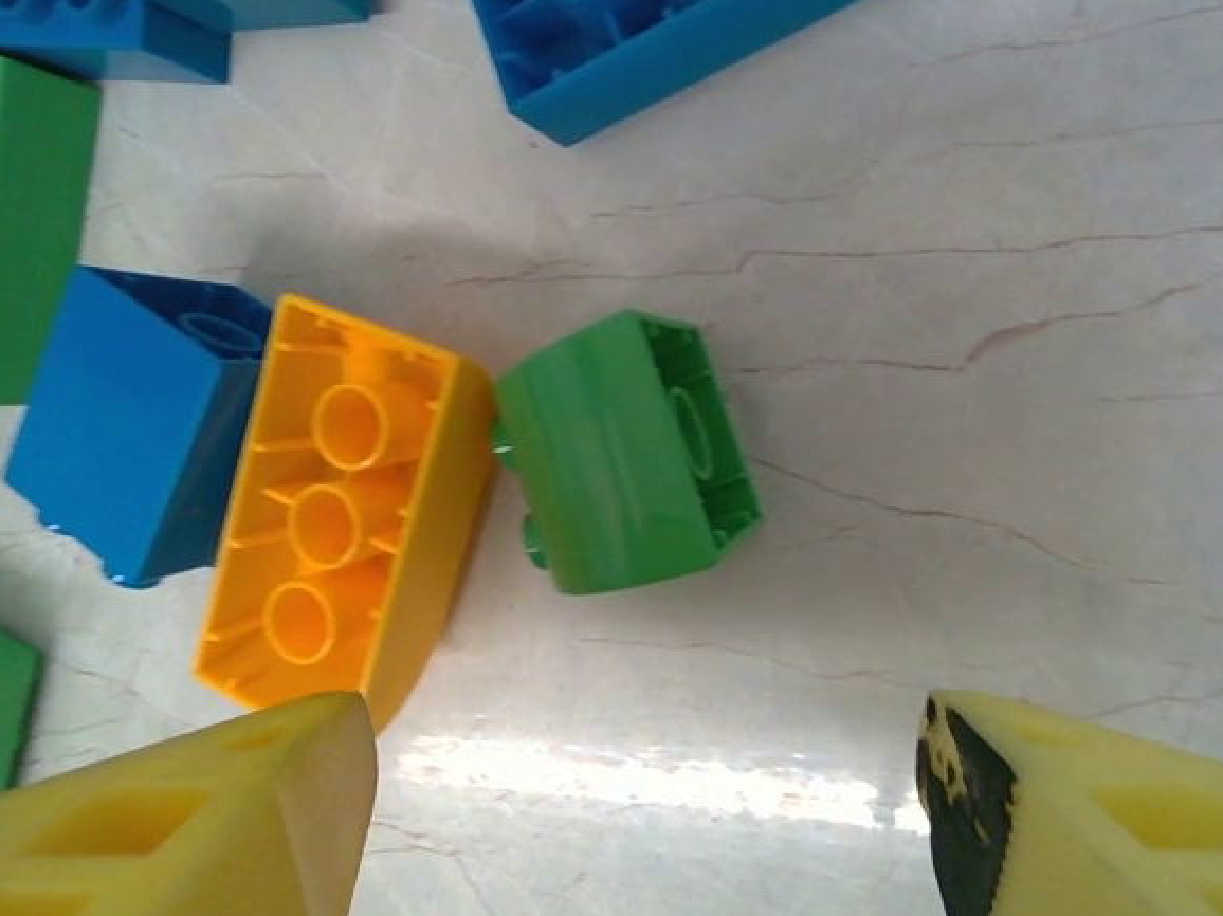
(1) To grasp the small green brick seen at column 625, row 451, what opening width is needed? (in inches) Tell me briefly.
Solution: 1.2 inches, roughly.
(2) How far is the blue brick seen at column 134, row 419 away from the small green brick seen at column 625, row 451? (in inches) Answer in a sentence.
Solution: I get 3.0 inches.
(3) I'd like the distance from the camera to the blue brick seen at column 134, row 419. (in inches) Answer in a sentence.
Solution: It's about 4.8 inches away.
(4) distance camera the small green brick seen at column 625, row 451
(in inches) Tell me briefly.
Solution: Maybe 3.9 inches.
